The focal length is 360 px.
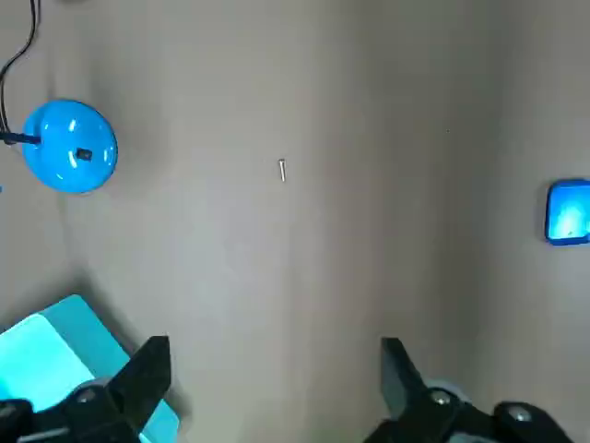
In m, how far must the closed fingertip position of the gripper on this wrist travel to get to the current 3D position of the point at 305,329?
0.498

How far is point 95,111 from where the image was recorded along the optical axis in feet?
1.799

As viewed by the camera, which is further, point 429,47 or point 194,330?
point 194,330

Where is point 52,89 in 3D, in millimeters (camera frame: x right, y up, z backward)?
(-374, 210, -542)

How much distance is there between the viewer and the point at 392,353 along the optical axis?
0.124 meters

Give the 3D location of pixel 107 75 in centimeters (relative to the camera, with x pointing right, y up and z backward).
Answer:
(-28.8, 23.1, -54.1)

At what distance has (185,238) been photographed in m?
0.596

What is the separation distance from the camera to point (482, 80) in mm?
562

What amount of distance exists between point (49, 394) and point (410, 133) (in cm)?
76.2

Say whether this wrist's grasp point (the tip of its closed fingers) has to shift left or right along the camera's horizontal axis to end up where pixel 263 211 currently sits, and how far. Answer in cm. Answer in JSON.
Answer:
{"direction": "left", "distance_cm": 4.7}

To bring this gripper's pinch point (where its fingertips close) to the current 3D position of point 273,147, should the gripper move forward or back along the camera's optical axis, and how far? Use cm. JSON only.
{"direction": "forward", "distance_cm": 41.5}

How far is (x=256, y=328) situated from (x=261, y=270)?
10.6cm

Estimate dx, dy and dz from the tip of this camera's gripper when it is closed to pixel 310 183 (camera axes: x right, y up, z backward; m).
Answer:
(0.030, 0.121, -0.429)

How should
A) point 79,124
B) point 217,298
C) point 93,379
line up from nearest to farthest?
point 93,379
point 79,124
point 217,298

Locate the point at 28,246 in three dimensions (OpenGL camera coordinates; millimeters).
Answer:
(-446, -34, -589)

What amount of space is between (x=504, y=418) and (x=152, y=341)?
0.116m

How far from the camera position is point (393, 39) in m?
0.546

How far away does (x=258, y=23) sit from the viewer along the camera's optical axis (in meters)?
0.534

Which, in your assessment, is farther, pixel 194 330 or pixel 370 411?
pixel 370 411

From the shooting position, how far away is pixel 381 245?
61.0 cm

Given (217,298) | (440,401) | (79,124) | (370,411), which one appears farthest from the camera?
(370,411)

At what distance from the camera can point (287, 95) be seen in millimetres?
556

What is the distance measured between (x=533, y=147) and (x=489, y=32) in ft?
0.642

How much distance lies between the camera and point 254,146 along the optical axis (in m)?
0.570

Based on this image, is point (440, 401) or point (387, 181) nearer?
point (440, 401)

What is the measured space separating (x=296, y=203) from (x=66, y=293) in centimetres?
42.2

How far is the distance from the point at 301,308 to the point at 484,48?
1.685 feet
